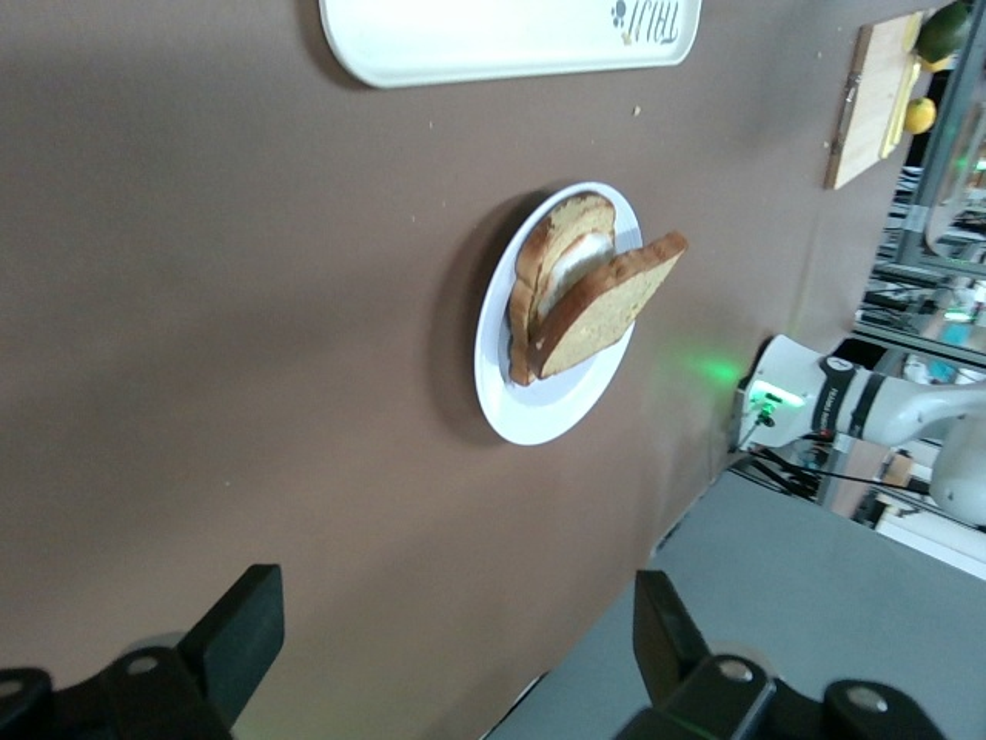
how far ahead of the gripper tips is the plate seen at (532, 415) along its axis 0.351 m
am i left of the plate seen at (532, 415)
Yes or no? yes
